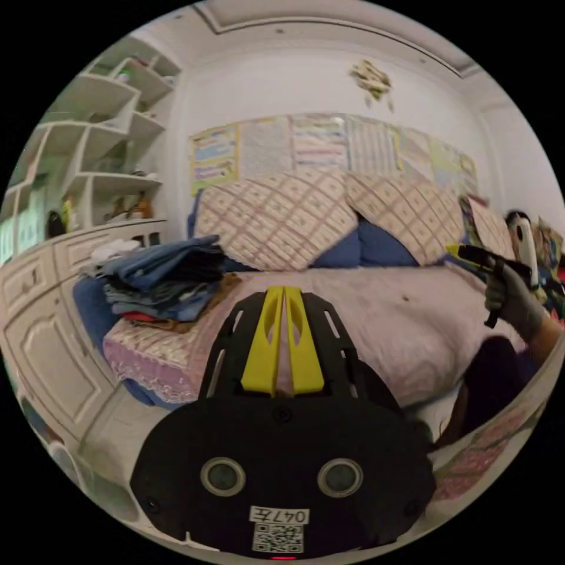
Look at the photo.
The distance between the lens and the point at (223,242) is 156.6 cm.
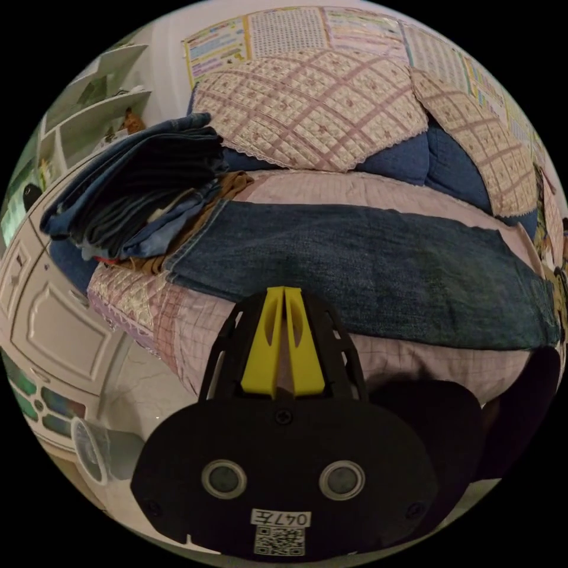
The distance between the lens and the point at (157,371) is 126.9 cm.
